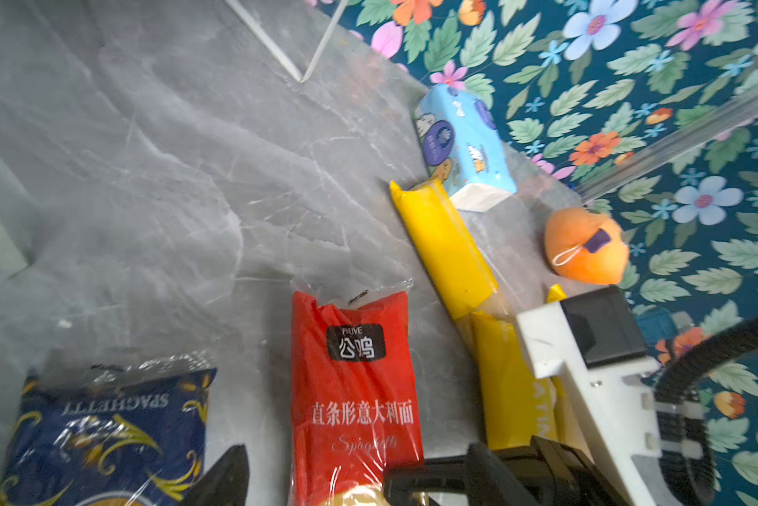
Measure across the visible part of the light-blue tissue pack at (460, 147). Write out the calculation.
Actual size ~ 10.2 cm
Opposite edges: (425, 160), (498, 134)
Apparent size = sqrt((498 - 425)**2 + (160 - 134)**2) = 77 px
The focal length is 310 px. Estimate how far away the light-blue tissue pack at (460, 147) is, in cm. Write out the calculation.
Depth = focal length * actual size / apparent size = 310 * 10.2 / 77 = 41.1 cm
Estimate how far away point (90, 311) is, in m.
0.177
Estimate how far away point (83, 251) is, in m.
0.184
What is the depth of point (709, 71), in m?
0.520
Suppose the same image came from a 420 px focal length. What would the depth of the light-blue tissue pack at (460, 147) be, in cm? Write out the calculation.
Depth = focal length * actual size / apparent size = 420 * 10.2 / 77 = 55.6 cm
